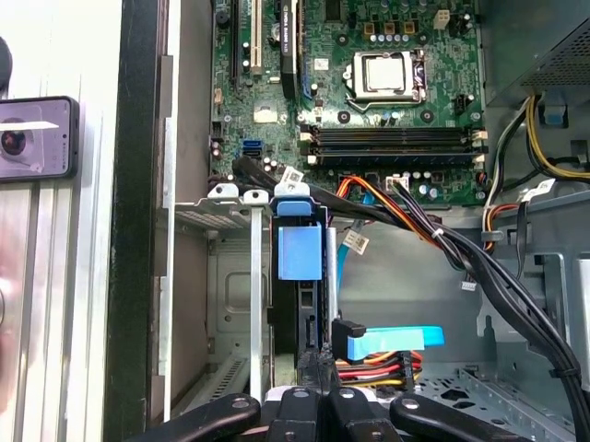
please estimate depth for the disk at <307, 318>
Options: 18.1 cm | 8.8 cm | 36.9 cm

18.1 cm

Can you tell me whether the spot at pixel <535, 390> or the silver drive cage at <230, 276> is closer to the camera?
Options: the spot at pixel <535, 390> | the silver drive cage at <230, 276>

the spot at pixel <535, 390>

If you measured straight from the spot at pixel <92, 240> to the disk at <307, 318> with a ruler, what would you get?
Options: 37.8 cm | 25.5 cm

25.5 cm

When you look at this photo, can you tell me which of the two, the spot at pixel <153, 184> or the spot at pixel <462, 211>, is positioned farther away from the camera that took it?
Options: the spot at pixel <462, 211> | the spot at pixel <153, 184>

the spot at pixel <462, 211>

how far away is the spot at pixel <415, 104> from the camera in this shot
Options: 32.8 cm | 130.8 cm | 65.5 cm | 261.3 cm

32.8 cm

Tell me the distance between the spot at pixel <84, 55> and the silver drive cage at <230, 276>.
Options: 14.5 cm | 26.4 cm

26.4 cm

